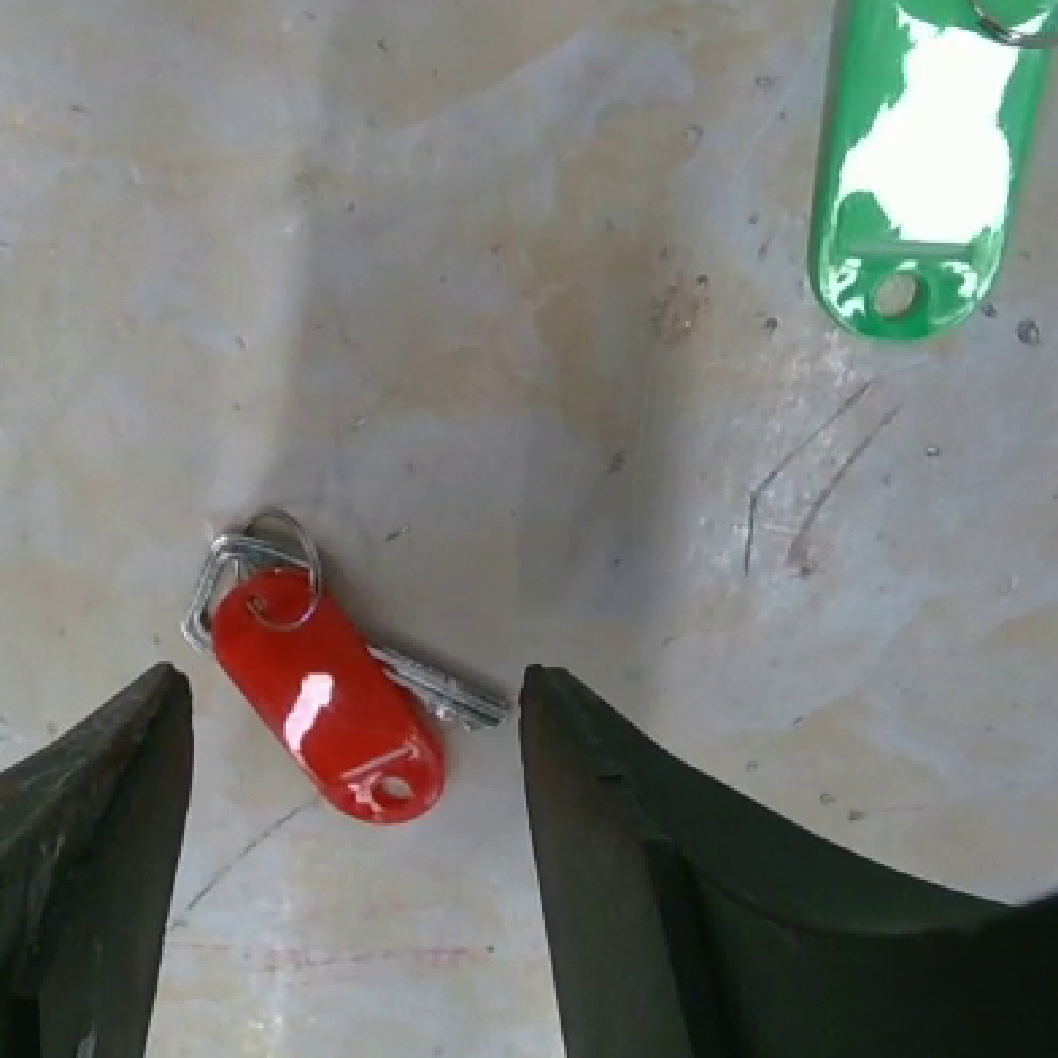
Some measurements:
If you walked around to the far side and faced the camera, would the green key at x=937, y=103 be on your left or right relative to the red key at x=354, y=730?
Answer: left
After turning this image 90 degrees to the right, is the red key at x=354, y=730 in the bottom or top half?
Answer: top
